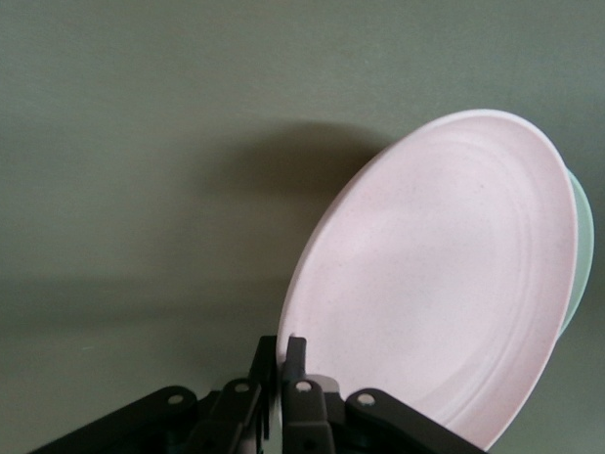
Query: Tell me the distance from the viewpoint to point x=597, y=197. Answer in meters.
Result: Approximately 0.31 meters.
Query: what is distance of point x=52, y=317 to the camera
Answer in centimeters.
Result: 21 centimeters, roughly.
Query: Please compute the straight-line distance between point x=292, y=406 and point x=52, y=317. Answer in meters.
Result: About 0.17 meters apart.
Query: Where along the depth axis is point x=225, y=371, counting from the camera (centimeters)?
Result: It's roughly 25 centimeters from the lens.
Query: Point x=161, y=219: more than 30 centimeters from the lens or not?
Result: no
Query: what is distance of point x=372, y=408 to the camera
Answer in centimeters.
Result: About 11 centimeters from the camera.
